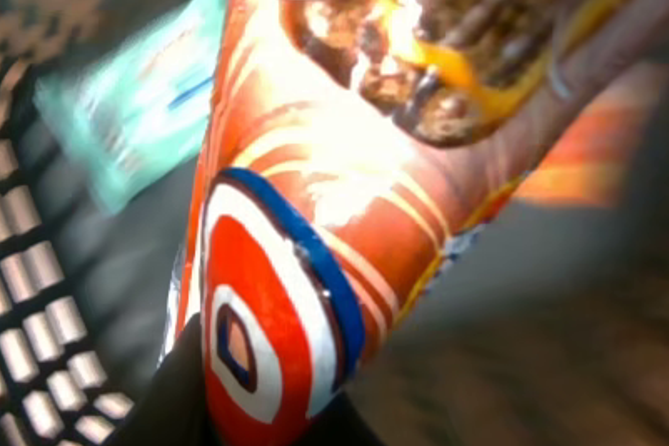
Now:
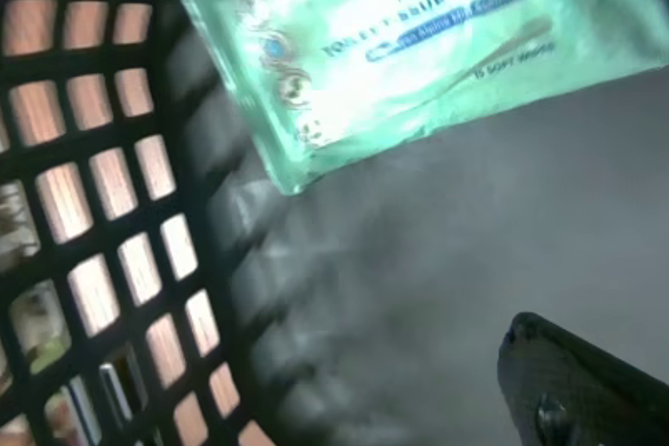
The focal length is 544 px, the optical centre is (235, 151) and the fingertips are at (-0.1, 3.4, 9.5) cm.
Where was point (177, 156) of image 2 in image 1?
[37, 200]
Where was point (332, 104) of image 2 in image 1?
[135, 146]
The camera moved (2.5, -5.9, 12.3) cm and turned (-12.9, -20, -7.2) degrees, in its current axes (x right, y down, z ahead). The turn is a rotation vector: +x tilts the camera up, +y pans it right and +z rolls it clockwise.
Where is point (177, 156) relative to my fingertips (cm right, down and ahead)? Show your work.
Match in image 1: (37, 200)
Lens distortion: small
With the camera's turn undone = (37, 200) rotated by (12.9, 20, 7.2) degrees = (238, 64)
Shift in y = 64 − 156 = -92 px
Pixels from centre = 64 − 151 = -87 px
Depth = (focal length × move down − pixels from centre × move ahead) / shift = (544 × (-5.9) − (-87) × 12.3) / (-92) = (-3209.6 − (-1070.1)) / (-92) = -2139.5 / (-92) = 23.3 cm
Right of the camera = (x − centre x) × depth / focal length = (177 − 235) × 23.3 / 544 = -2.5 cm
Down from the camera = (y − centre y) × depth / focal length = (156 − 151) × 23.3 / 544 = 0.2 cm
Offset = (right, down, depth) − fingertips = (-2.5, 0.2, 23.3) − (-0.1, 3.4, 9.5) = (-2.4, -3.2, 13.8) cm
Between the fingers? no
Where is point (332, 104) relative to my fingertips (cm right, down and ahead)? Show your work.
Match in image 1: (135, 146)
Lens distortion: small
With the camera's turn undone = (135, 146) rotated by (12.9, 20, 7.2) degrees = (337, 20)
Shift in y = 20 − 104 = -84 px
Pixels from centre = 20 − 151 = -131 px
Depth = (focal length × move down − pixels from centre × move ahead) / shift = (544 × (-5.9) − (-131) × 12.3) / (-84) = (-3209.6 − (-1611.3)) / (-84) = -1598.3 / (-84) = 19.0 cm
Right of the camera = (x − centre x) × depth / focal length = (332 − 235) × 19.0 / 544 = 3.4 cm
Down from the camera = (y − centre y) × depth / focal length = (104 − 151) × 19.0 / 544 = -1.6 cm
Offset = (right, down, depth) − fingertips = (3.4, -1.6, 19.0) − (-0.1, 3.4, 9.5) = (3.5, -5.0, 9.5) cm
Between the fingers? no
